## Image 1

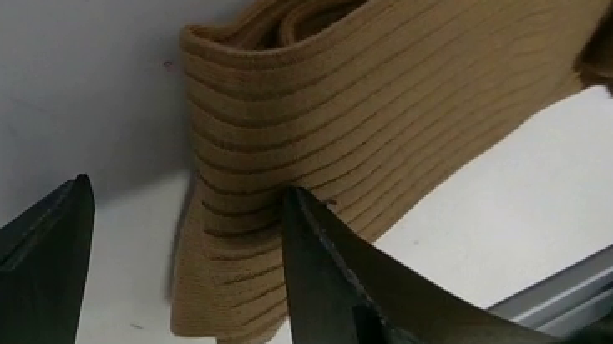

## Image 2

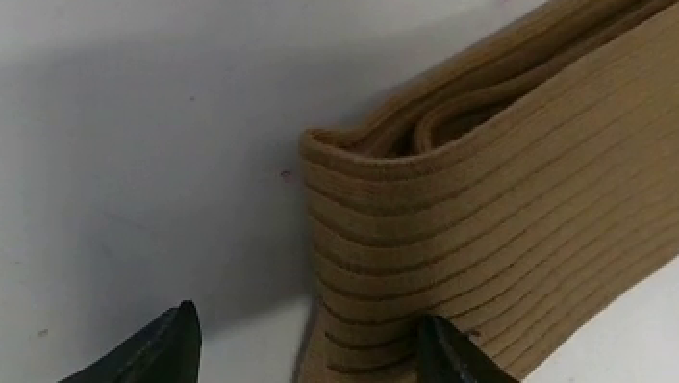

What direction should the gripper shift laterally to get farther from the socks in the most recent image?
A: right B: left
B

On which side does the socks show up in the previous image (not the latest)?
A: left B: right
B

